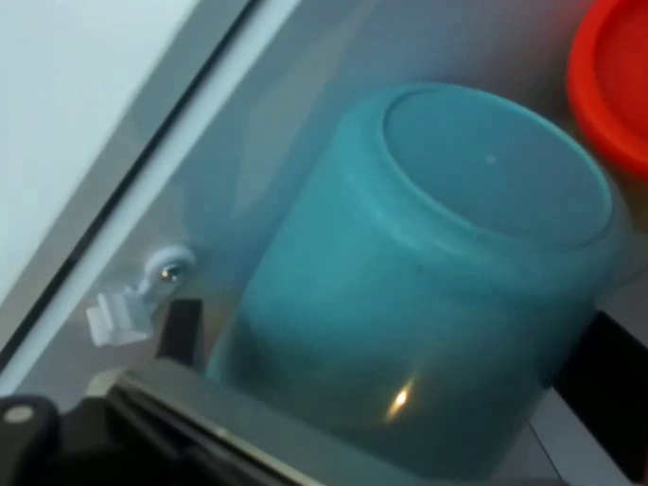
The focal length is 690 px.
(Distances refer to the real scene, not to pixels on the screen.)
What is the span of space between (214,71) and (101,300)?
6.7 centimetres

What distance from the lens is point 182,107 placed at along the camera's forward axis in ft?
0.447

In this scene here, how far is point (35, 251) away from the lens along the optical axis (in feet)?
0.504

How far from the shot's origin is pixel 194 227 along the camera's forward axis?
161 millimetres

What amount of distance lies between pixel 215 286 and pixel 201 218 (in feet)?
0.112

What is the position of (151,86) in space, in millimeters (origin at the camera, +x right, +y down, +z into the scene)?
(-32, -29, 127)

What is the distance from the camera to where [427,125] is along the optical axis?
136 millimetres

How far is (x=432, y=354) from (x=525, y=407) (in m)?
0.027

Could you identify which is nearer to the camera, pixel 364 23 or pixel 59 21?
pixel 364 23

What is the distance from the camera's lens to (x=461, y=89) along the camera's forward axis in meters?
0.145

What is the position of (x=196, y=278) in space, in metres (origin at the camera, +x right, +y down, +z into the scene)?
(-0.034, 0.009, 0.180)

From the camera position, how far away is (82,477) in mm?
103

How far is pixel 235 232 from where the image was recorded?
0.556ft

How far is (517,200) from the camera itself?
0.423ft

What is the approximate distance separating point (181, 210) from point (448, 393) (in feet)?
0.226

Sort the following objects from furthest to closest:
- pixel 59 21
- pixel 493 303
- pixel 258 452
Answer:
pixel 59 21, pixel 493 303, pixel 258 452

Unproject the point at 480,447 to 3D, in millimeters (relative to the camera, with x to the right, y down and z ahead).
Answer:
(30, 39, 138)

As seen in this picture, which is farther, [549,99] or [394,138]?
[549,99]

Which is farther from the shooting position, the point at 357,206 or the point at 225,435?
the point at 357,206

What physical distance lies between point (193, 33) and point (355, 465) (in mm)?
78

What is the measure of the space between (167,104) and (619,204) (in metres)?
0.088

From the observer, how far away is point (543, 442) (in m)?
0.370

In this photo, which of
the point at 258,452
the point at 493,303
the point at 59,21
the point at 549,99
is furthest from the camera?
the point at 549,99
